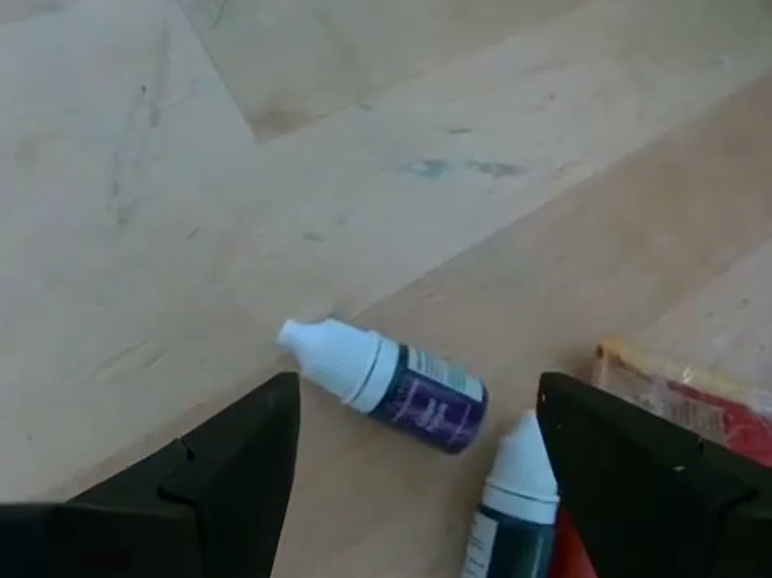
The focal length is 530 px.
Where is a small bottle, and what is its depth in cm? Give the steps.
Position in the image: (406, 388)
Endpoints: (281, 328), (480, 422)
Apparent size = √((480 − 281)² + (422 − 328)²) = 220 px
Actual size ≈ 5.2 cm
Depth = focal length × actual size / apparent size = 530 × 5.2 / 220 = 12.5 cm
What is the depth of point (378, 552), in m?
0.13
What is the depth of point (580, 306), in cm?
15.6
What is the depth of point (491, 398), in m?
0.14
